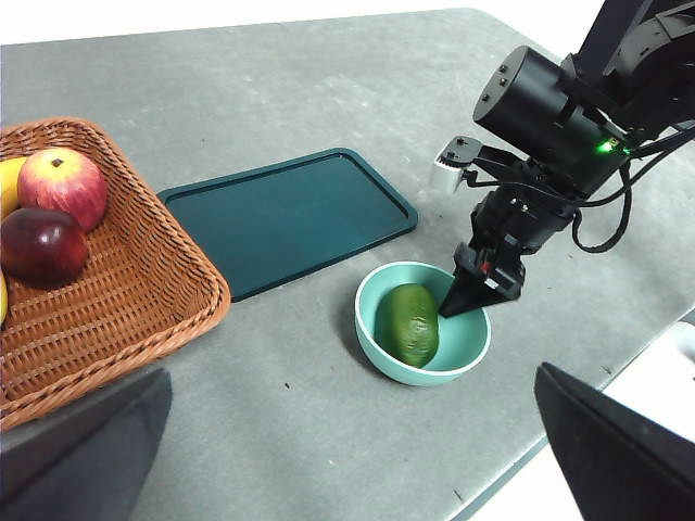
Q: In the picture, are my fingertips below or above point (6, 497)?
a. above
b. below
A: a.
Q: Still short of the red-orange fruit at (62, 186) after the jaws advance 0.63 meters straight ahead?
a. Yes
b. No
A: b.
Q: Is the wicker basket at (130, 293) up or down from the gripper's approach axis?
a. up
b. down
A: b.
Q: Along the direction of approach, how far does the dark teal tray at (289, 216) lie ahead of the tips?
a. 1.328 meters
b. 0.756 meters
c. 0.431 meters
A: c.
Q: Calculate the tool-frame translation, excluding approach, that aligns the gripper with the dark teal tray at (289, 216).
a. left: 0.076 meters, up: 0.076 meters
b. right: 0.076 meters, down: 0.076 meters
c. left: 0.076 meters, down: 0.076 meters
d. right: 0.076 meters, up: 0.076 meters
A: c.
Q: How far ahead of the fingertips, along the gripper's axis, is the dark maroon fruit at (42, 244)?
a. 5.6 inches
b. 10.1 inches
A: b.
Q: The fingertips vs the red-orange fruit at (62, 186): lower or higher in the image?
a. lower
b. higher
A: a.
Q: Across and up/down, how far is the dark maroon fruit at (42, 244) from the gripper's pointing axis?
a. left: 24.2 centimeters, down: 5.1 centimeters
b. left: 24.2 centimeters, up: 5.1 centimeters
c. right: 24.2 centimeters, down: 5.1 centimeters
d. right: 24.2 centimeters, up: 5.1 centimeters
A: a.
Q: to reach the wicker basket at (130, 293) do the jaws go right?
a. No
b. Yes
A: a.
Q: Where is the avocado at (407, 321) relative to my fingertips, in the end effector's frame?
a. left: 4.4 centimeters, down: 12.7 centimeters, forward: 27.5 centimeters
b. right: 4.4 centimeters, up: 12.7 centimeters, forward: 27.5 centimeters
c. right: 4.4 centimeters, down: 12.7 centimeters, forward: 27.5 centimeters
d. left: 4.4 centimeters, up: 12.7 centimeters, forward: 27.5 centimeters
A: c.
